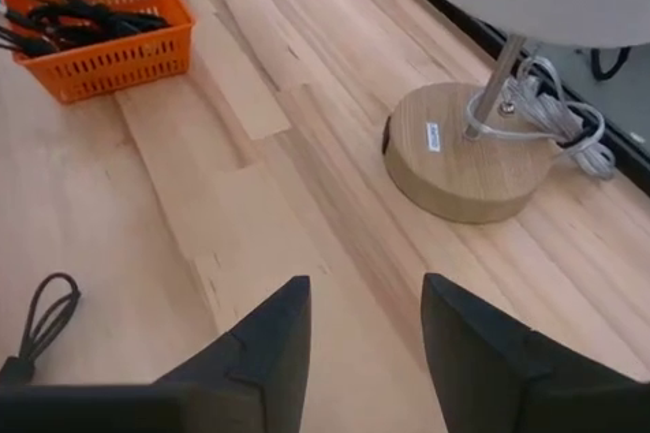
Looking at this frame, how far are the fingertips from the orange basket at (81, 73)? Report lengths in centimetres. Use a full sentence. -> Distance from the claw tips to the orange basket is estimated at 39 centimeters.
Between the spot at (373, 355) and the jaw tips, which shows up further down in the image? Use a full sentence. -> The spot at (373, 355) is further down in the image.
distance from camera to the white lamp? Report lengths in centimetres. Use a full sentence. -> As far as I can tell, the white lamp is 37 centimeters from the camera.
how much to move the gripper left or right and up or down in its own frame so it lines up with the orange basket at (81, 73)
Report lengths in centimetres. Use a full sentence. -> The sideways and vertical offset from the gripper's axis to the orange basket at (81, 73) is 23 centimeters to the left and 4 centimeters up.
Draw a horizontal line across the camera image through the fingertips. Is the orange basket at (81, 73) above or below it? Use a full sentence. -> The orange basket at (81, 73) appears above the fingertips in the camera image.
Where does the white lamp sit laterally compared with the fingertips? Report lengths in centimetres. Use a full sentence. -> Compared with the fingertips, the white lamp sits off to the side by 11 centimeters to the right.
